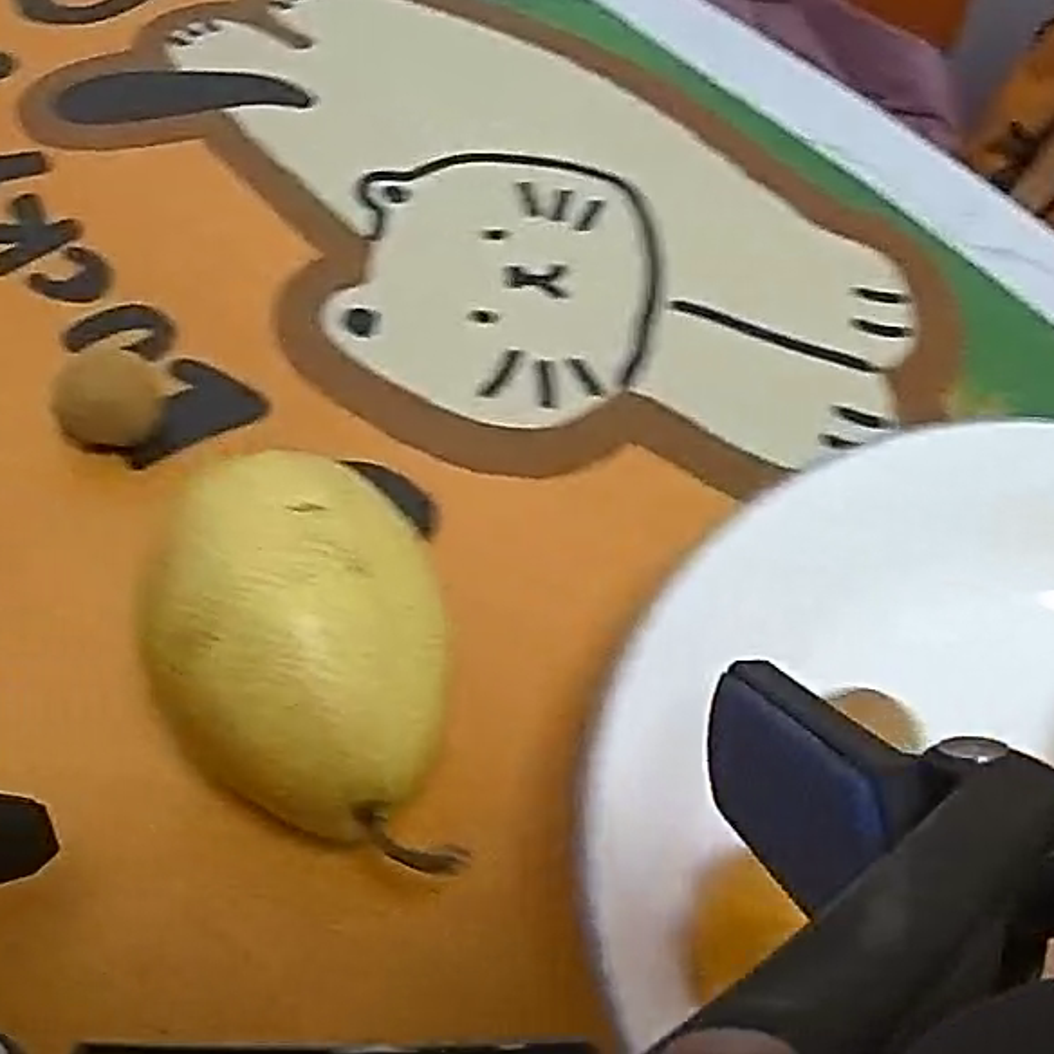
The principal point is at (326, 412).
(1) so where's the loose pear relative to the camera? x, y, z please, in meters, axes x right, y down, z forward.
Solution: (-0.006, 0.053, 0.244)
